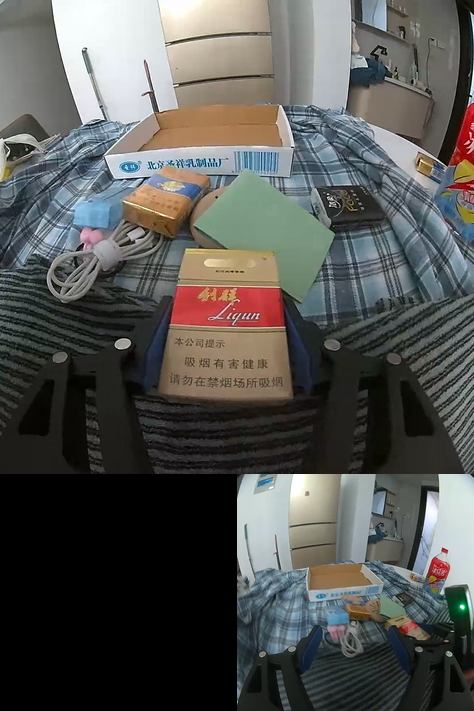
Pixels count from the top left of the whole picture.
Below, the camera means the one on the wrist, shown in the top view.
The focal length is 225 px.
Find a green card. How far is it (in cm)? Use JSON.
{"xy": [266, 234], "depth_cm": 16.2}
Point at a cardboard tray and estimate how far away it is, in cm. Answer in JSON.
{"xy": [200, 162], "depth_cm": 24.7}
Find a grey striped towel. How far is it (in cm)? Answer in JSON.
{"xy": [43, 328], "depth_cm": 11.0}
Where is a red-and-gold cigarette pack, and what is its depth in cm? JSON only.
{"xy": [226, 328], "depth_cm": 9.7}
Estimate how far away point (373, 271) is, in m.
0.158
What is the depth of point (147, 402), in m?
0.092
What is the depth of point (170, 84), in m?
1.296
